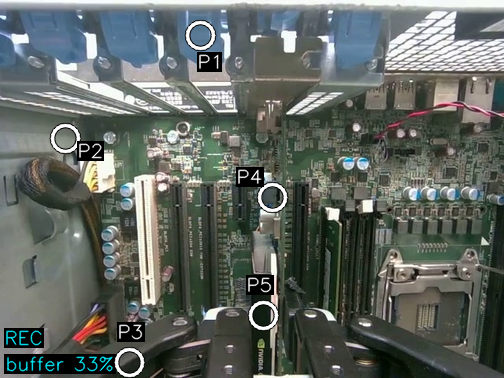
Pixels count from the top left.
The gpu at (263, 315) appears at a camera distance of 13.5 cm.
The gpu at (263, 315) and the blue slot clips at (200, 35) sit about 11.1 cm from each other.
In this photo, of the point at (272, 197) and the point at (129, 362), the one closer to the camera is the point at (129, 362).
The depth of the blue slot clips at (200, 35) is 8.0 cm.
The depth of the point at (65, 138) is 18.2 cm.
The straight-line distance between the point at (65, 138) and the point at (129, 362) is 14.9 cm.
